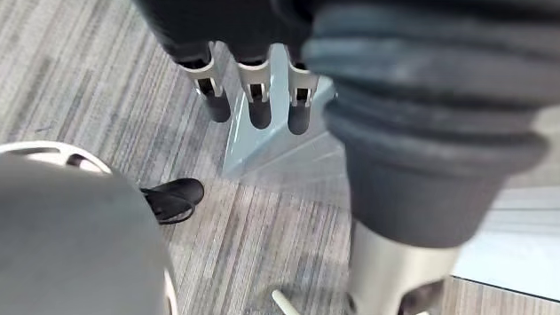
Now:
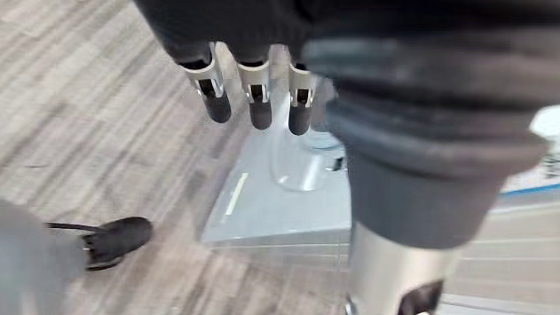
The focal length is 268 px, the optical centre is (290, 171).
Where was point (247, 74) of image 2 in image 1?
on the gripper
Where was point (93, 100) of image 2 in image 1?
[74, 49]
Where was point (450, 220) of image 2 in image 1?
on the gripper
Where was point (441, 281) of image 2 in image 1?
on the gripper
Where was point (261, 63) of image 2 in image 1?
on the gripper
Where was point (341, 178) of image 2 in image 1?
hidden
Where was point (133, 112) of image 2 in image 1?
[117, 52]
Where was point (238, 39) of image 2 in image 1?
on the gripper
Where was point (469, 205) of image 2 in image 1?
on the gripper
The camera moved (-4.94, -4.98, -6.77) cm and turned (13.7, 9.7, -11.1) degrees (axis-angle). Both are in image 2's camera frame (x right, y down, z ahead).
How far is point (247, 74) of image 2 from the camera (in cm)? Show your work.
Match in image 1: it moves with the camera, so can't triangulate
Depth ≈ 14.0 cm
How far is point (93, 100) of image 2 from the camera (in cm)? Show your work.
Match in image 1: (74, 49)
Lens distortion: small
Without the rotation = (74, 49) rotated by (-13.7, -9.7, 11.1) degrees = (40, 63)
Parallax in x = 40 - 93 = -53 px
Pixels from centre = 40 - 290 = -250 px
Depth = (focal length × move right - pixels from centre × move ahead) / parallax = (268 × (-4.94) - (-250) × (-6.77)) / (-53) = (-1323.92 - 1692.5) / (-53) = -3016.42 / (-53) = 56.9 cm
